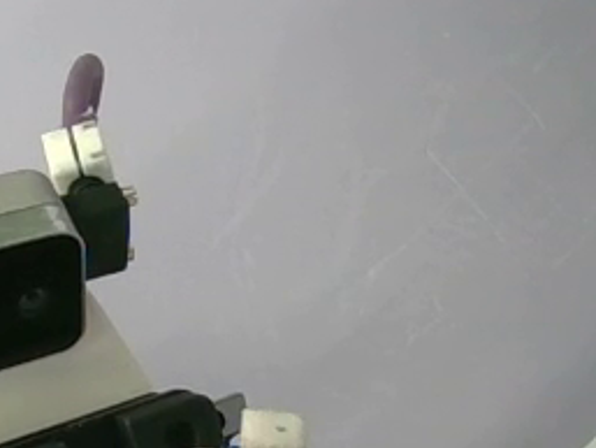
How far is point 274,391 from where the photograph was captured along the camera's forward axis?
2.612ft

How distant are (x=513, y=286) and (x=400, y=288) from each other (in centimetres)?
9.5

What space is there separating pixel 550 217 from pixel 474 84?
124 millimetres

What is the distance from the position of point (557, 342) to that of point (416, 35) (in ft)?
0.897

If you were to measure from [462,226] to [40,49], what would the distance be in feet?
1.147

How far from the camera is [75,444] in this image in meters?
0.220

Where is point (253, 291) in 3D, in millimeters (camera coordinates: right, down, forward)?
(-35, 54, 788)

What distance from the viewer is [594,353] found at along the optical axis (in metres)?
0.837

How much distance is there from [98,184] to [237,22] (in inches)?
21.53

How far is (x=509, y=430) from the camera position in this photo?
2.722 ft

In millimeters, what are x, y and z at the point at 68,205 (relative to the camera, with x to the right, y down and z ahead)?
(-54, -4, 235)

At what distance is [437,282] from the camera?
2.663 ft

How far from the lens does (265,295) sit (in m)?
0.790

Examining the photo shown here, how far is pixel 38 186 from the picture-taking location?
0.226m

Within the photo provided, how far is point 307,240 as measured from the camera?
792mm

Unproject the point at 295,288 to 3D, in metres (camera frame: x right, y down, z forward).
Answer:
(-0.002, 0.053, 0.793)

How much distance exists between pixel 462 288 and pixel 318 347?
12.6cm

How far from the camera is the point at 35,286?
221 millimetres
